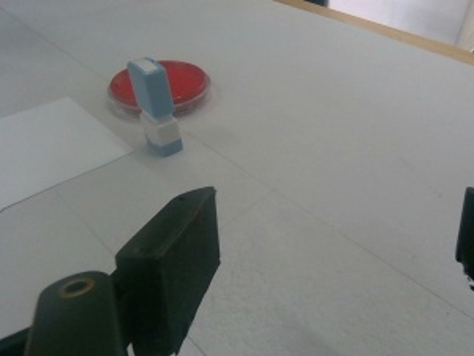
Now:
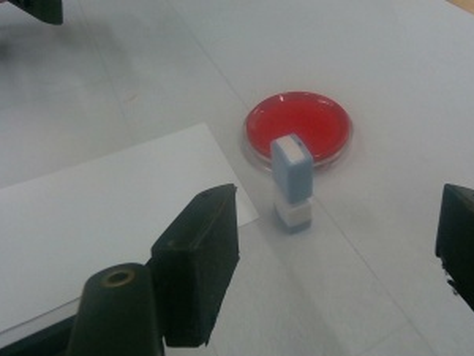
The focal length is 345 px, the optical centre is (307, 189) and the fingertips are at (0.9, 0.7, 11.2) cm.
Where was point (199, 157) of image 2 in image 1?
[66, 120]
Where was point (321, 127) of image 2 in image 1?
[180, 80]
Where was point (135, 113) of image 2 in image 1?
out of view
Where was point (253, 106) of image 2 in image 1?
[113, 76]
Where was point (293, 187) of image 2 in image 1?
[153, 97]
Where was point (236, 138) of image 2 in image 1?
[102, 103]
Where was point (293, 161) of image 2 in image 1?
[147, 70]
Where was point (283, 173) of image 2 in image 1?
[141, 83]
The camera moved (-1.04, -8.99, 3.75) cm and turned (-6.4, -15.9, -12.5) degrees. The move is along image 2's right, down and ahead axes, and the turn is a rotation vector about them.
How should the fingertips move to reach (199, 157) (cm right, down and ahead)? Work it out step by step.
Same point in image 1: (66, 120)
Lens distortion: small
Without the rotation = (66, 120) rotated by (6.4, 15.9, 12.5) degrees = (204, 54)
Disparity in y = 54 - 157 = -103 px
Pixels from centre = 54 - 189 = -135 px
Depth = (focal length * move down - pixels from centre * move ahead) / disparity = (345 * (-8.99) - (-135) * 3.75) / (-103) = (-3101.55 - (-506.25)) / (-103) = -2595.3 / (-103) = 25.2 cm
Right of the camera = (x - centre x) * depth / focal length = (199 - 307) * 25.2 / 345 = -7.9 cm
Down from the camera = (y - centre y) * depth / focal length = (157 - 189) * 25.2 / 345 = -2.3 cm
Offset = (right, down, depth) - fingertips = (-7.9, -2.3, 25.2) - (0.9, 0.7, 11.2) = (-8.8, -3.0, 14.0) cm
Would closing now pinch that exact spot? no
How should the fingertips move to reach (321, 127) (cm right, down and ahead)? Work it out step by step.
Same point in image 1: (180, 80)
Lens distortion: small
Without the rotation = (180, 80) rotated by (6.4, 15.9, 12.5) degrees = (307, 28)
Disparity in y = 28 - 127 = -99 px
Pixels from centre = 28 - 189 = -161 px
Depth = (focal length * move down - pixels from centre * move ahead) / disparity = (345 * (-8.99) - (-161) * 3.75) / (-99) = (-3101.55 - (-603.75)) / (-99) = -2497.8 / (-99) = 25.2 cm
Right of the camera = (x - centre x) * depth / focal length = (321 - 307) * 25.2 / 345 = 1.0 cm
Down from the camera = (y - centre y) * depth / focal length = (127 - 189) * 25.2 / 345 = -4.5 cm
Offset = (right, down, depth) - fingertips = (1.0, -4.5, 25.2) - (0.9, 0.7, 11.2) = (0.1, -5.2, 14.0) cm
Would closing now pinch that exact spot? no
